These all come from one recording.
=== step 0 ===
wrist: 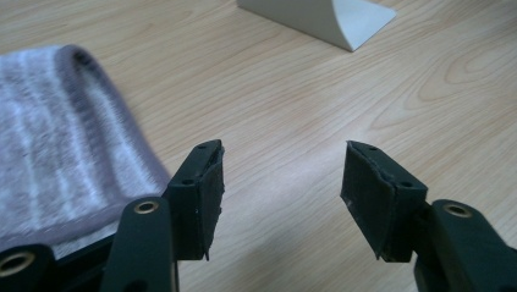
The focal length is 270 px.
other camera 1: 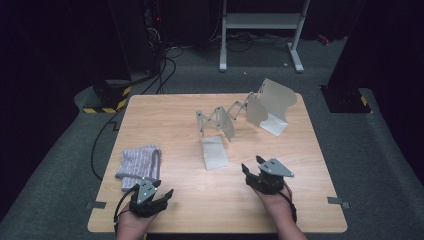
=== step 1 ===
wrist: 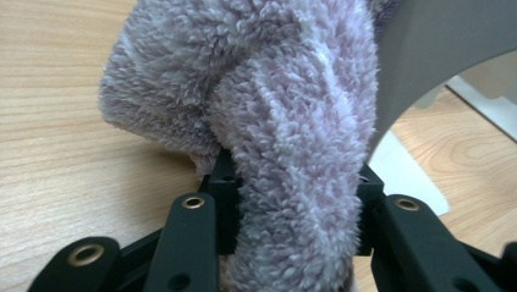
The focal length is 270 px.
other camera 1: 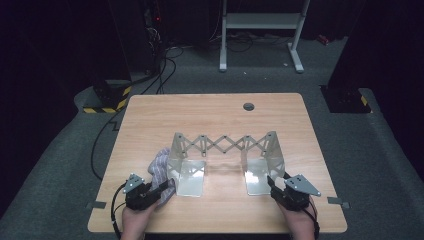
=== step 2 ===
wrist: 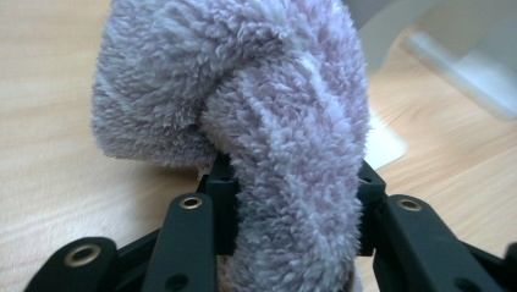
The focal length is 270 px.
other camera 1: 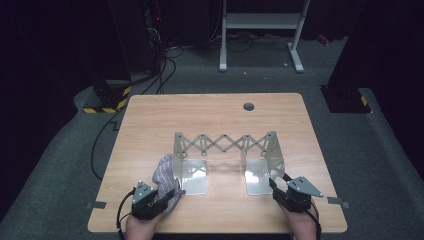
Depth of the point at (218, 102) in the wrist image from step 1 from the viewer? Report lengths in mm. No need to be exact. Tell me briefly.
83 millimeters, roughly.

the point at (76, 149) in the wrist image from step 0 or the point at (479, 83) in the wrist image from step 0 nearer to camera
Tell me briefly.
That's the point at (76, 149) in the wrist image from step 0.

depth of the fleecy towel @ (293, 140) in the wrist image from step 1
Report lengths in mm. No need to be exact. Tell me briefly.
The camera is 70 millimeters from the fleecy towel @ (293, 140) in the wrist image from step 1.

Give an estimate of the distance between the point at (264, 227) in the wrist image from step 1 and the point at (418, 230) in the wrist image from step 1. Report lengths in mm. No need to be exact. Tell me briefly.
Best guess: 37 millimeters.

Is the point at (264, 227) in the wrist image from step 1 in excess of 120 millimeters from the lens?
nope

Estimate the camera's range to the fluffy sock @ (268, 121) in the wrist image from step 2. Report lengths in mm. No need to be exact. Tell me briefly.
Approximately 70 millimeters.

